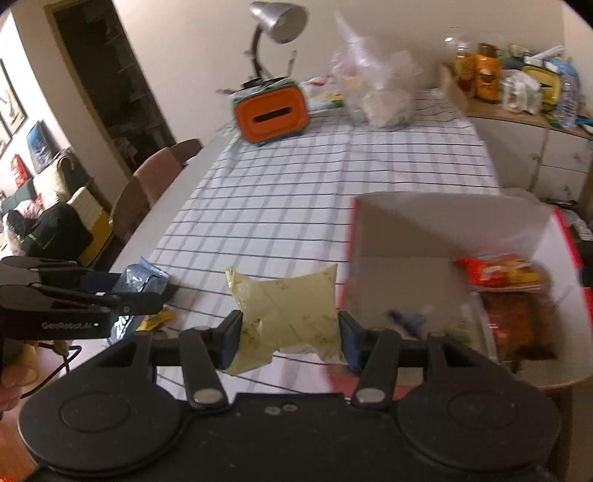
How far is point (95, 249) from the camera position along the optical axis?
169.5 cm

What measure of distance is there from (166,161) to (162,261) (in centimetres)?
50.2

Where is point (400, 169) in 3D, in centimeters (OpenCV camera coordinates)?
(22.3, -17.1, 51.9)

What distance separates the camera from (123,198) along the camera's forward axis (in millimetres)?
746

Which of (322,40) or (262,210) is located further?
(322,40)

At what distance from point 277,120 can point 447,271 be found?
1.837 ft

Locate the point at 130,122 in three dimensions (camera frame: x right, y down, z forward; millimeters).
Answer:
(-2116, -1706, 2886)

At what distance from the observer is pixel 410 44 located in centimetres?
71.1

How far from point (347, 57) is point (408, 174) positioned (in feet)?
1.042

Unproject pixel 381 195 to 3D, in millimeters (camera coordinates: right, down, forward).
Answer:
(109, -69, 318)

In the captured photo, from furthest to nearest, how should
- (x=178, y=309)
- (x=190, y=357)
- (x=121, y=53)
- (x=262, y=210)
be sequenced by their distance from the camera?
(x=121, y=53)
(x=262, y=210)
(x=178, y=309)
(x=190, y=357)

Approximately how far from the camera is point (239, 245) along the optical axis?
0.488 metres

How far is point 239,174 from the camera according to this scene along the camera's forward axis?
652mm

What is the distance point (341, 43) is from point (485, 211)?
2.937 feet

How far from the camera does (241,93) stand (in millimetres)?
653

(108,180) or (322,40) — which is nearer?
(322,40)

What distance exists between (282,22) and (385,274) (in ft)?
2.358

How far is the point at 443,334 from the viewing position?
291mm

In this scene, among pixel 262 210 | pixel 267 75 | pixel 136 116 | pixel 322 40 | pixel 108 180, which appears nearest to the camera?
pixel 262 210

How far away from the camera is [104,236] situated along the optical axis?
1.792m

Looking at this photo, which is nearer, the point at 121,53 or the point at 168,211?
the point at 168,211

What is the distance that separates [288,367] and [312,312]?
22.3cm

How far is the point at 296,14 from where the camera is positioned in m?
0.568
